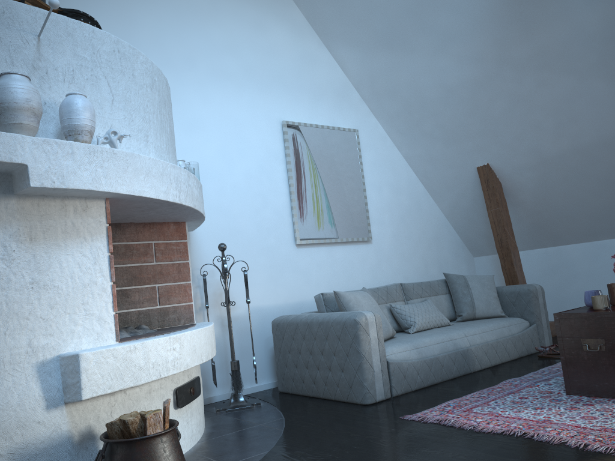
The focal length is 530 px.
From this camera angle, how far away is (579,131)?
470 cm

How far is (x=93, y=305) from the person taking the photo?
251 centimetres

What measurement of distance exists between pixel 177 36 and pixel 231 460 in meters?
3.45

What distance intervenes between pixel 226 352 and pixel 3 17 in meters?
2.85

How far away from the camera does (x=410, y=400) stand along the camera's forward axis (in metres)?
3.55

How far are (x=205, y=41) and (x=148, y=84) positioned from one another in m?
1.74

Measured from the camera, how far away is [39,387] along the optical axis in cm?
225

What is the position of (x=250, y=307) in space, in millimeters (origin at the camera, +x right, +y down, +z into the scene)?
(-487, 662, 4572)

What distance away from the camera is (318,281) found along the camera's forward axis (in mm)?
5050

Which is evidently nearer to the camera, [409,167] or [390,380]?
[390,380]

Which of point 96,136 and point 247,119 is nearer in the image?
point 96,136

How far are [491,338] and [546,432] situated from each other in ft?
6.49

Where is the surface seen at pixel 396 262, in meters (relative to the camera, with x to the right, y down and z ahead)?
(0.95, 0.34, 5.73)

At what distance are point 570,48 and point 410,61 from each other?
1433 mm

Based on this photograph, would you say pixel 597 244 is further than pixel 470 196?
No

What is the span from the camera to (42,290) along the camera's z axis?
92.7 inches

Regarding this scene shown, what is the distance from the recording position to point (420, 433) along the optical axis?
277 cm

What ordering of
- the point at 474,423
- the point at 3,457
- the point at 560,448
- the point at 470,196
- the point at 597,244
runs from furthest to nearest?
1. the point at 470,196
2. the point at 597,244
3. the point at 474,423
4. the point at 560,448
5. the point at 3,457

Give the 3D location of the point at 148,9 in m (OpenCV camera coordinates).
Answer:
(-1.32, -1.83, 4.42)

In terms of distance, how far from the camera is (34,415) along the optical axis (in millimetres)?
2211

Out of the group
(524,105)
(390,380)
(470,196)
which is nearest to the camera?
(390,380)

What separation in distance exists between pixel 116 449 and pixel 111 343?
0.56 meters

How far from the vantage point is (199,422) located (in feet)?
10.6
